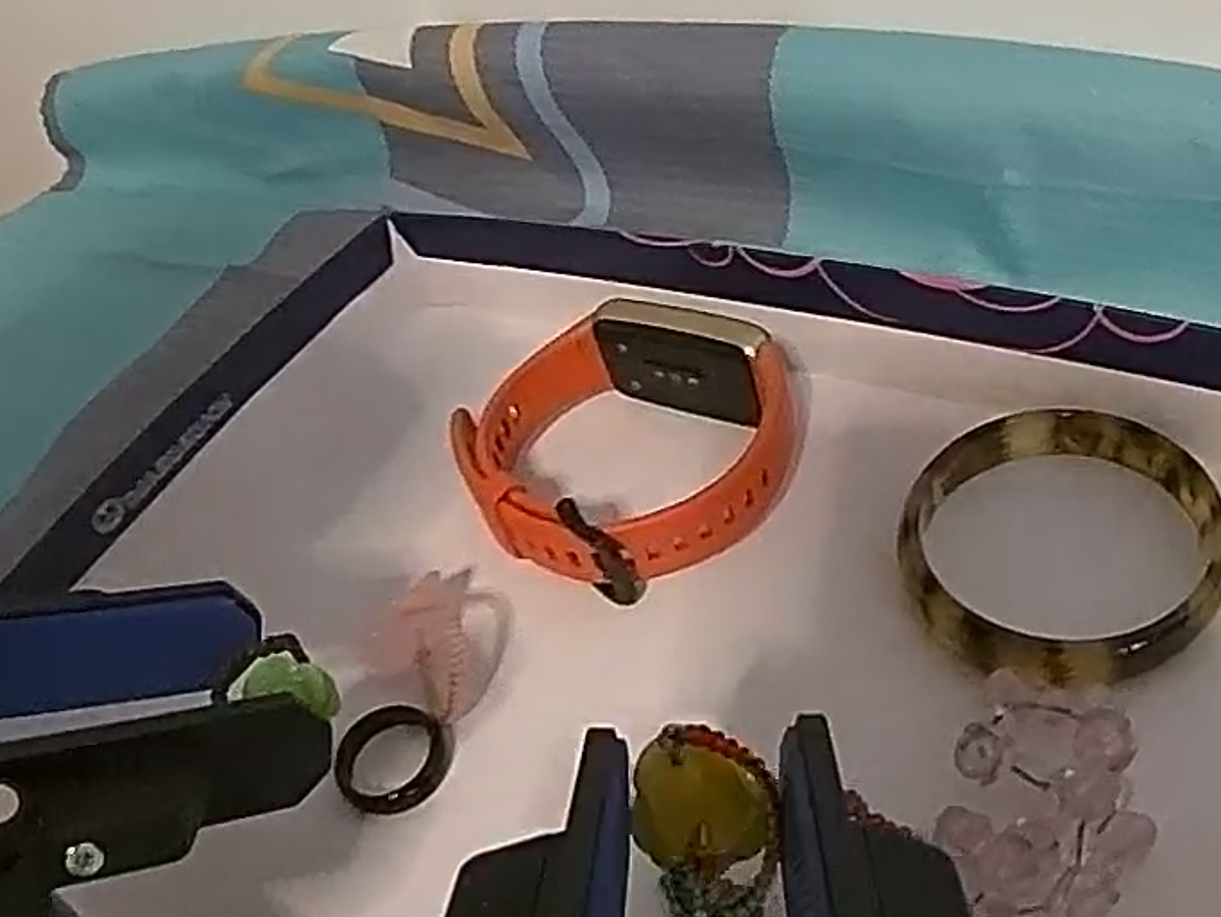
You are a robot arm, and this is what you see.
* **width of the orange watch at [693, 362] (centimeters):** 7
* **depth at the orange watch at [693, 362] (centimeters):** 23
